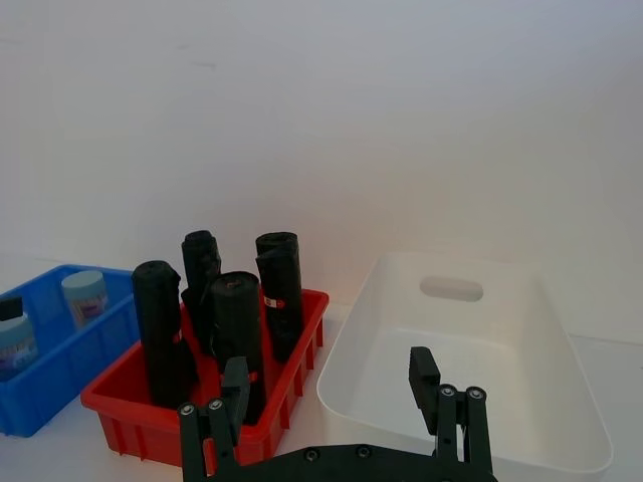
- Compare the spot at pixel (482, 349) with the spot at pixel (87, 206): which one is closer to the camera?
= spot at pixel (482, 349)
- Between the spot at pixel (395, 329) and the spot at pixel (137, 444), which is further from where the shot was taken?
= spot at pixel (395, 329)
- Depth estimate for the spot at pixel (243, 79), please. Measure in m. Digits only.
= 0.539
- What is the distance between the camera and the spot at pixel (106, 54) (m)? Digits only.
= 0.581
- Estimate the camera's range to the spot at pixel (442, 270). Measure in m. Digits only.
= 0.509
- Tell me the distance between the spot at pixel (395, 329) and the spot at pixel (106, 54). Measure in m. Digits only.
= 0.580
